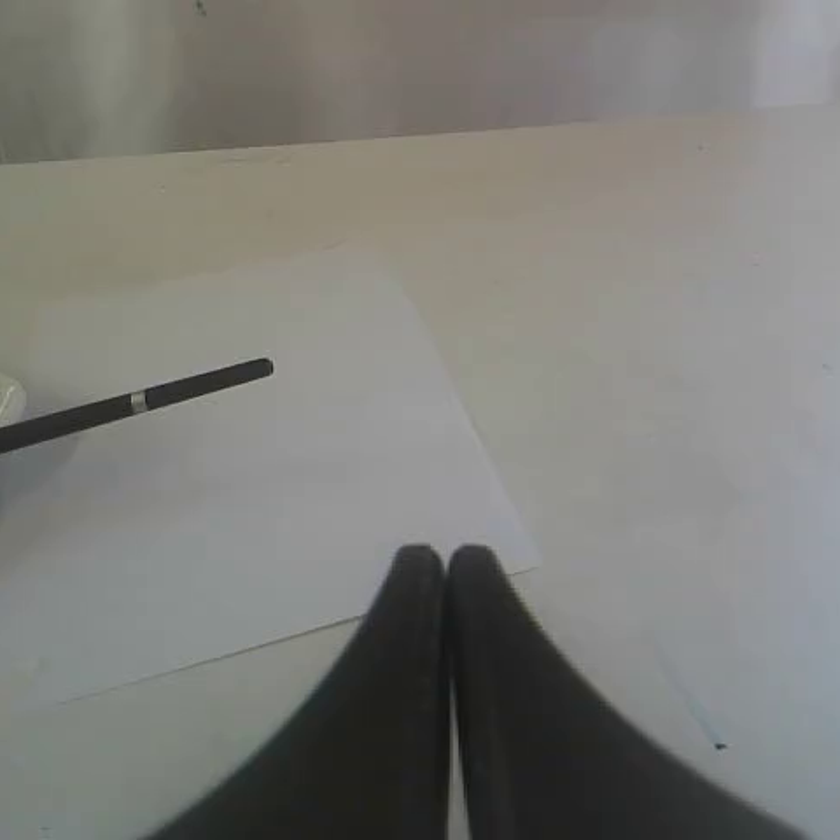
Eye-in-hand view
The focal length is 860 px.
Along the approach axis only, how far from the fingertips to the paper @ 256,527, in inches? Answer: 8.5 in.
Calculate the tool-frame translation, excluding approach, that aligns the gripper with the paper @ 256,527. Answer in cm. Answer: Left: 7.1 cm; down: 10.8 cm.
